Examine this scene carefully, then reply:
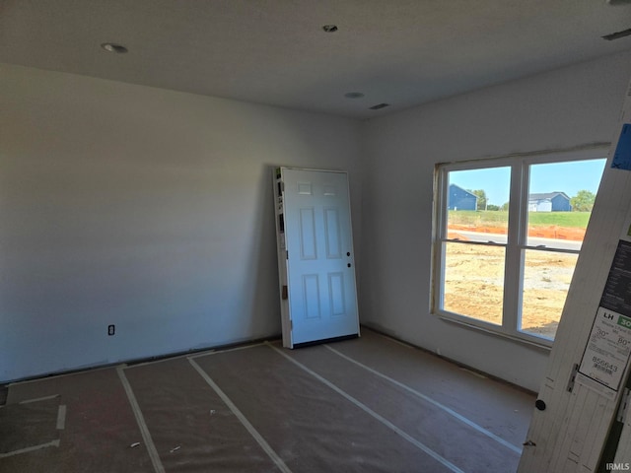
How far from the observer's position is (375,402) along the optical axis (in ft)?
10.1

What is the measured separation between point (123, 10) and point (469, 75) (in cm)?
264

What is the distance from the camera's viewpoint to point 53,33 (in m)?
2.57

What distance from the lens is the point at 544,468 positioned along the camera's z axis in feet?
6.12

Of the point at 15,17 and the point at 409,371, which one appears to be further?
the point at 409,371

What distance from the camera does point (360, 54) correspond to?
284 centimetres

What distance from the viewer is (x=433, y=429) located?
2.71 metres

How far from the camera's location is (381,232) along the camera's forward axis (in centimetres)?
480

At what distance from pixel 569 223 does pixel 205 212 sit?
338cm

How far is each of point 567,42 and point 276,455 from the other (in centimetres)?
332

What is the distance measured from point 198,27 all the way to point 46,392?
121 inches

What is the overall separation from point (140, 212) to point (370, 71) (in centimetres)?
253

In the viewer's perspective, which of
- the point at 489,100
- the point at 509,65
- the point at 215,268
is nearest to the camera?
the point at 509,65

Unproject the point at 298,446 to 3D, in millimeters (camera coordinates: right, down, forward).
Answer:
(-113, 1376, 2484)

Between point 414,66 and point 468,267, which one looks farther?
point 468,267

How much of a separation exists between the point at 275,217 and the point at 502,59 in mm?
2693

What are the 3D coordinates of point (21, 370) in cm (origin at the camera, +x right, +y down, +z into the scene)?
(-257, 117, 332)

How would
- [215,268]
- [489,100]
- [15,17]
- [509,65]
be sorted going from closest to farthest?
[15,17] → [509,65] → [489,100] → [215,268]

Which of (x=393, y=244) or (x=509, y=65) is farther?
(x=393, y=244)

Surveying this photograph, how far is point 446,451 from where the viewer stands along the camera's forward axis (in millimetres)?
2447

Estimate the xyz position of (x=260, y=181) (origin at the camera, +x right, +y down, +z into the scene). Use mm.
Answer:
(-632, -632, 4387)

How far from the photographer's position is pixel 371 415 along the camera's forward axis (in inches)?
113

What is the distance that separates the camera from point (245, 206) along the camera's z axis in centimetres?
431
